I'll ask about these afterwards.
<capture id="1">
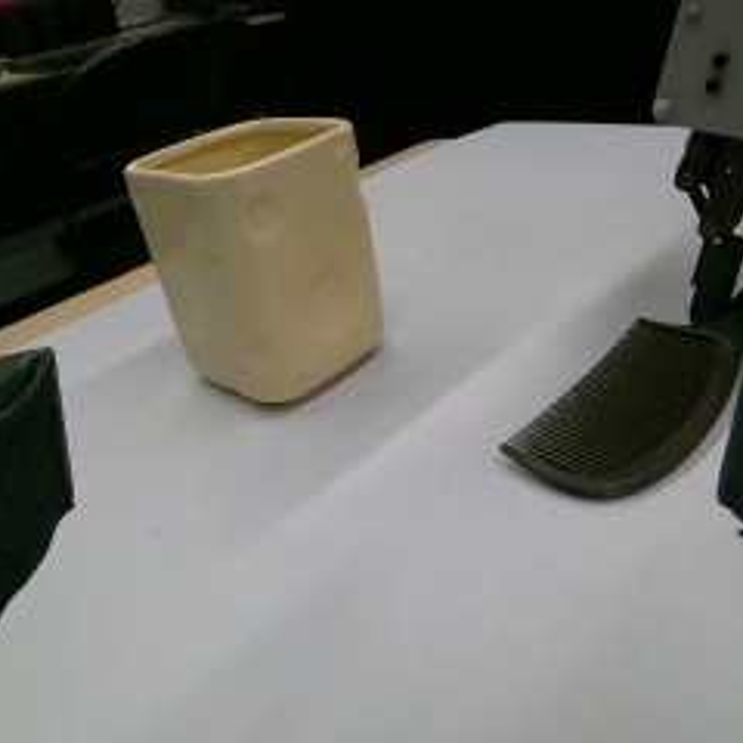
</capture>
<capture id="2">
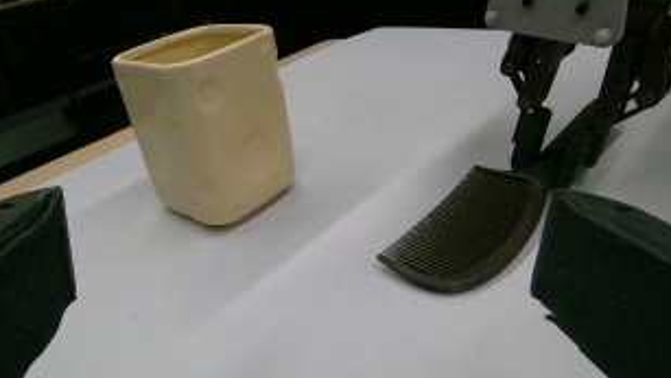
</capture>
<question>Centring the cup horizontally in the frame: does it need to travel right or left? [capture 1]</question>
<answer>right</answer>
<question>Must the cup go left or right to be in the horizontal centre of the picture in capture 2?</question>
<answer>right</answer>
